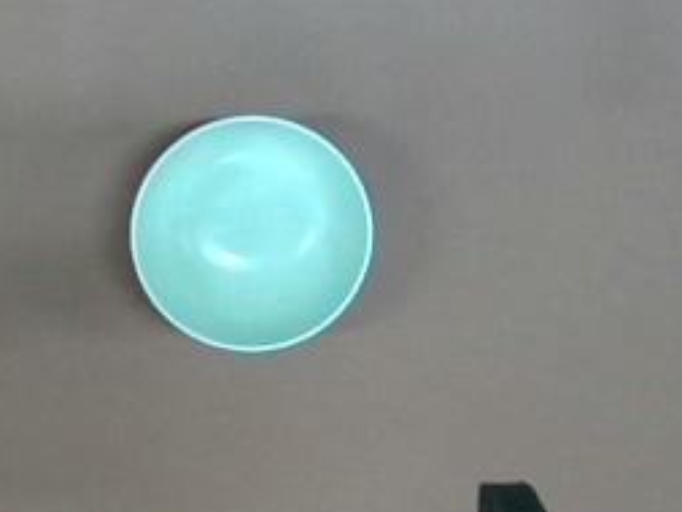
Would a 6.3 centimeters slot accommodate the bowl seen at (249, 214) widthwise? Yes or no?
no
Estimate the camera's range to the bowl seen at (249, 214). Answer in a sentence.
The bowl seen at (249, 214) sits 24.2 inches from the camera.
